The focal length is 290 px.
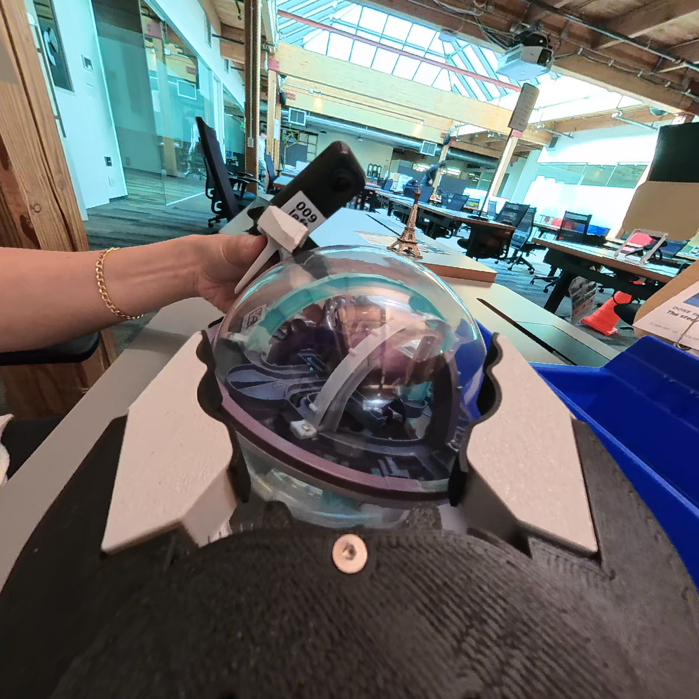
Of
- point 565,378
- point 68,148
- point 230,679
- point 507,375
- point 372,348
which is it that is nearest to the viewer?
point 230,679

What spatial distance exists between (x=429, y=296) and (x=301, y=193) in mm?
189

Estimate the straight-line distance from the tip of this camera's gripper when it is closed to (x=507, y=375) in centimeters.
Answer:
8.0

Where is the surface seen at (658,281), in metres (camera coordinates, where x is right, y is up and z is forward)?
(1.470, 0.323, 1.394)

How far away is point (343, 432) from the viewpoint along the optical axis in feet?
0.376

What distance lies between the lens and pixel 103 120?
384.9 cm

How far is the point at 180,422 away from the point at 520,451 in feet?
0.286

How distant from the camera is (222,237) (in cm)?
25.5

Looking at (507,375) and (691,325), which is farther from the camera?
(691,325)

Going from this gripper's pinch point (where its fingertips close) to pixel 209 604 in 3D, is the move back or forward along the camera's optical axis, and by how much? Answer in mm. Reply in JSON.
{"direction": "back", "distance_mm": 109}

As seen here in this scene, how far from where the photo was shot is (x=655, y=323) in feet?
1.011

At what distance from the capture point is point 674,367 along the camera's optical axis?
0.277m

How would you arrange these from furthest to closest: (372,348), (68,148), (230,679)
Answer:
(68,148) > (372,348) > (230,679)

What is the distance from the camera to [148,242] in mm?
2980

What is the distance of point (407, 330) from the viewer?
125mm

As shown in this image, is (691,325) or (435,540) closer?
(435,540)

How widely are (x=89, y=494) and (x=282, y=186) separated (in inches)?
117.72

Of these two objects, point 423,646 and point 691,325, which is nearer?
point 423,646

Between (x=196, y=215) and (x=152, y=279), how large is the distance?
5.228 meters

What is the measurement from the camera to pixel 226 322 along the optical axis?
0.453 feet

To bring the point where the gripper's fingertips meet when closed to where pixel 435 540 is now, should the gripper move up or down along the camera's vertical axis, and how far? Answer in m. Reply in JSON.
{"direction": "down", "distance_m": 0.048}

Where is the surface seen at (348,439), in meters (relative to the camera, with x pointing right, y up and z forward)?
(0.000, -0.035, 0.113)

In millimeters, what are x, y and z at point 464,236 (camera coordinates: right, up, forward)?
(1905, 1874, 4863)

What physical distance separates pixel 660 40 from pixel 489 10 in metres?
2.673

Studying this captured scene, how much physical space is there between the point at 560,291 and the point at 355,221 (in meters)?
1.832

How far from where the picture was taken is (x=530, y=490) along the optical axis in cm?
6.4

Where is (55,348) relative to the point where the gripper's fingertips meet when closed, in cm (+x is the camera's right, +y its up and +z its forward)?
(-33.7, -1.3, 18.4)
